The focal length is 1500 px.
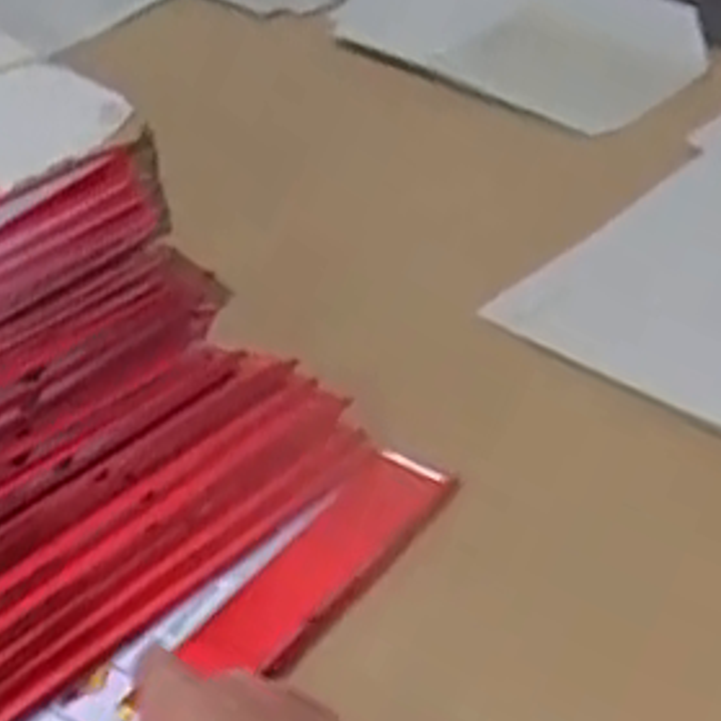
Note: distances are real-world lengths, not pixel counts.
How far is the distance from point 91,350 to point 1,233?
0.081 meters

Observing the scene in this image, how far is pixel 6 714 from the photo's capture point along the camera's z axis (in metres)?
0.661

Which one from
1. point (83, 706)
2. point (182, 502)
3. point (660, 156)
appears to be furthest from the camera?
point (660, 156)

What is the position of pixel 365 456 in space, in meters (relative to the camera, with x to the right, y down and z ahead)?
(0.002, 0.049, 0.766)

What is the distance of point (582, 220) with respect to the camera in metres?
1.072

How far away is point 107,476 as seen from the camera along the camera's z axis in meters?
0.723

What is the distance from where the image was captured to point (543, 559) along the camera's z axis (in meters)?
0.702

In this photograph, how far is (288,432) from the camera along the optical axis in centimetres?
75.5

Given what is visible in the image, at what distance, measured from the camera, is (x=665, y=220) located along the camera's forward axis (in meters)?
0.988

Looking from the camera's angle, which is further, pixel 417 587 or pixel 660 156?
pixel 660 156

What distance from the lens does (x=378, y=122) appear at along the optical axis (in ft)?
3.617

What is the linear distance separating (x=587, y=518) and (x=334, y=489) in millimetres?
129

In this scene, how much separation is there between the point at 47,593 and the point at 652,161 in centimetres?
52.7

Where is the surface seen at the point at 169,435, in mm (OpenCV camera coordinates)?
(-95, 37, 743)

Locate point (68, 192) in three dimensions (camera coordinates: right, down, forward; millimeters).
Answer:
(-160, -92, 809)

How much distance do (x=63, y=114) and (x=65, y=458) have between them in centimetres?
26.5

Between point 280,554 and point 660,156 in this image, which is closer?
point 280,554

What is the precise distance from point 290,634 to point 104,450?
128 mm

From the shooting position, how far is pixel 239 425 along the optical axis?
2.465 feet

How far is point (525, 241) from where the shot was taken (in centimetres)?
110.1

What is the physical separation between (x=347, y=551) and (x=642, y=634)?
146 mm

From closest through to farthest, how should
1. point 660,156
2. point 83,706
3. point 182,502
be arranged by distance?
point 83,706
point 182,502
point 660,156
